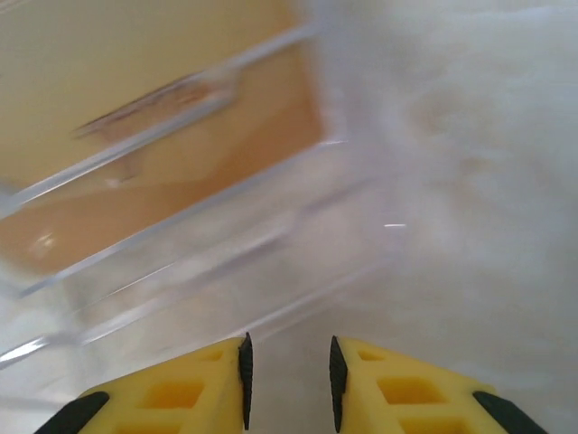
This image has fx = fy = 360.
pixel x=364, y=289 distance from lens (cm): 11
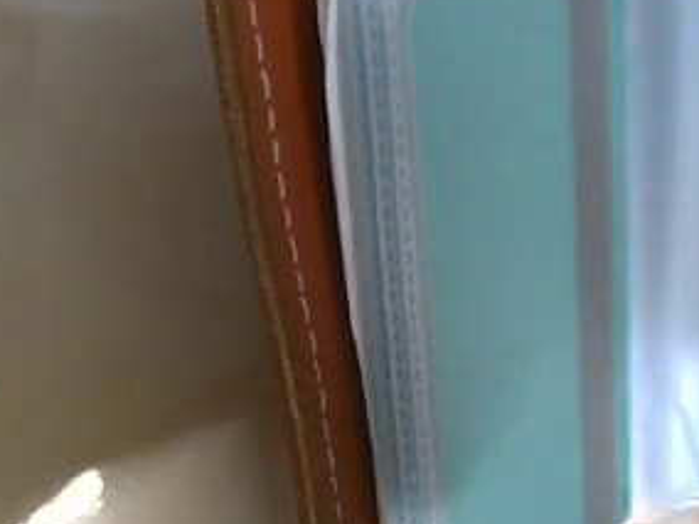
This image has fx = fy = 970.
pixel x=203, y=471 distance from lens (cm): 12
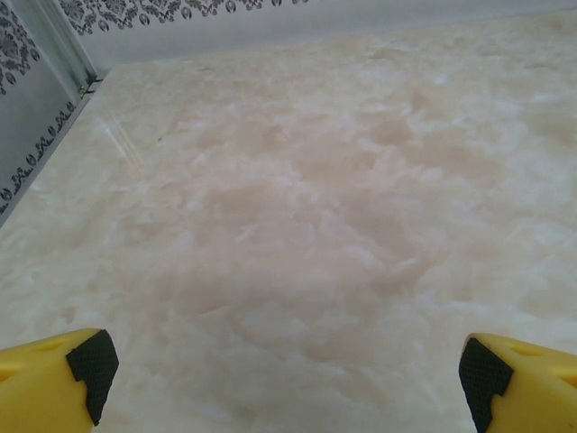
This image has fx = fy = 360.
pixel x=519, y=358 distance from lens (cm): 7
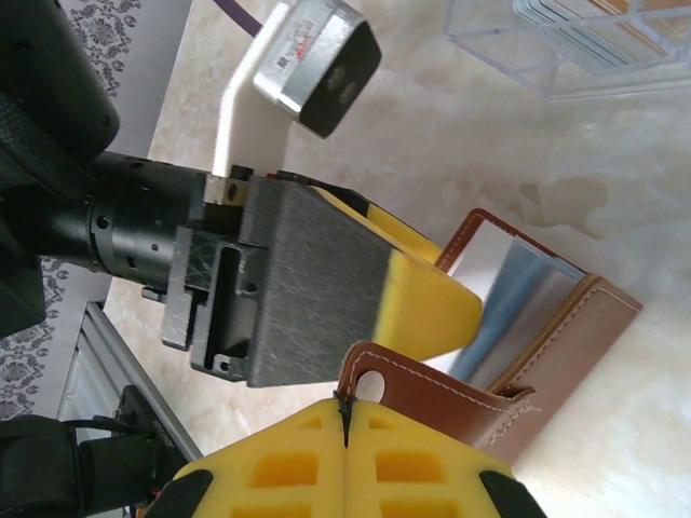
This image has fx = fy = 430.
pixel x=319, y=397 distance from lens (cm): 28
